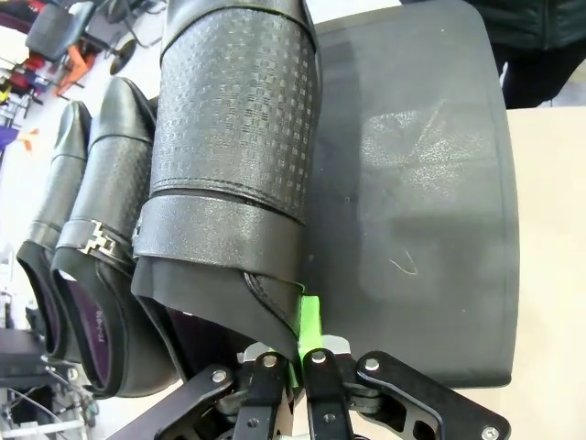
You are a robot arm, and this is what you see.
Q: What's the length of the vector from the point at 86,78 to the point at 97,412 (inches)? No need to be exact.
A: 117
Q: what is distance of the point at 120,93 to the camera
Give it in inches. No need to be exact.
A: 10
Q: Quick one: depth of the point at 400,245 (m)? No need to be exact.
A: 0.20
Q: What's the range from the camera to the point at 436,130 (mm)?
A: 179
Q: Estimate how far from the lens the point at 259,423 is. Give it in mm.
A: 75
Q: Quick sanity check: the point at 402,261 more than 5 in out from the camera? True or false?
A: True.
